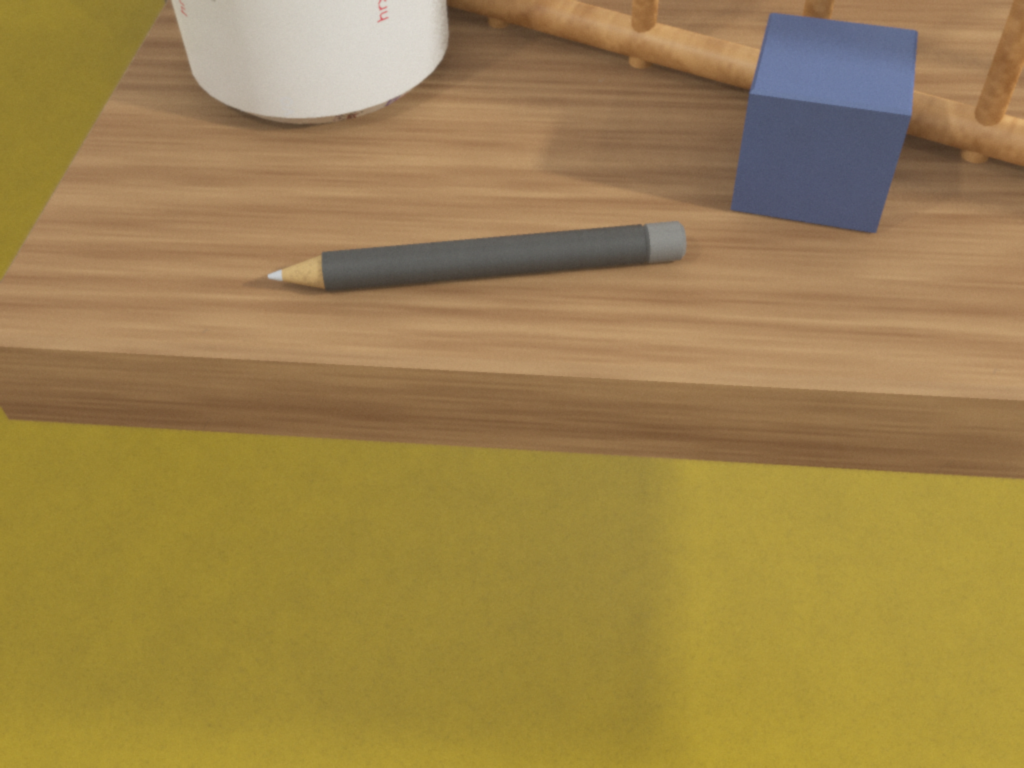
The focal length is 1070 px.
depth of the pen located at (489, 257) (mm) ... 233
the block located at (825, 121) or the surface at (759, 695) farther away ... surface at (759, 695)
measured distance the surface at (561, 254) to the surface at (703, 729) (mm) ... 887
